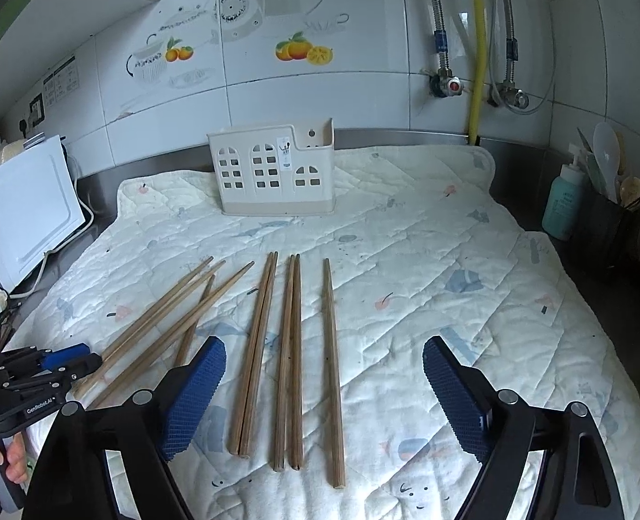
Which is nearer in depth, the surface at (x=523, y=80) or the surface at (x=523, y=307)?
The surface at (x=523, y=307)
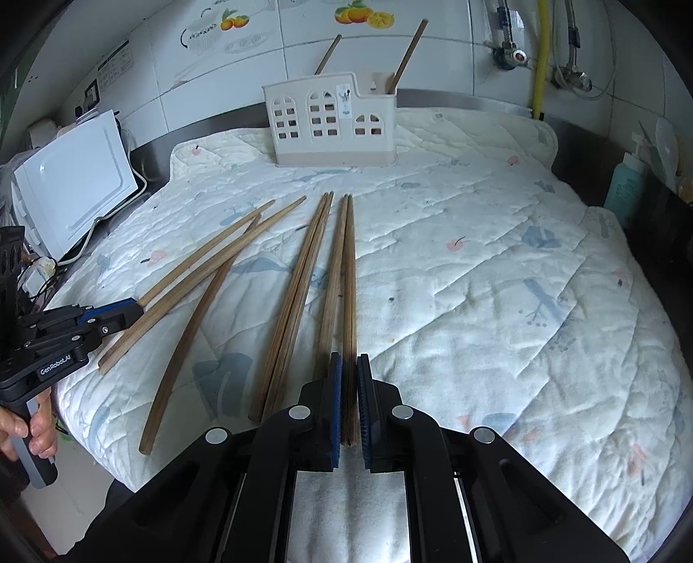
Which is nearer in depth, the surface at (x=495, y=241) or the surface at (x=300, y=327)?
The surface at (x=300, y=327)
